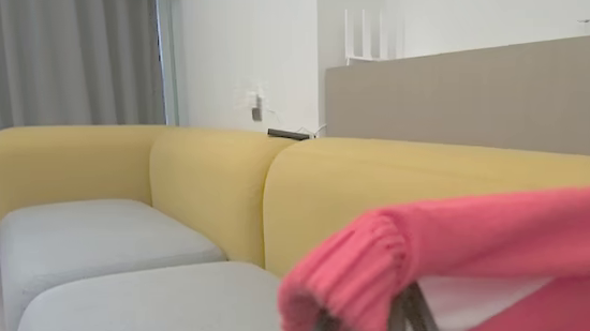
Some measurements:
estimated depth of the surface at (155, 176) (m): 2.4
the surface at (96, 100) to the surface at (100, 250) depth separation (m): 1.7
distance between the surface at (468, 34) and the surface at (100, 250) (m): 1.2
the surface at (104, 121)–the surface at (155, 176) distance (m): 1.0
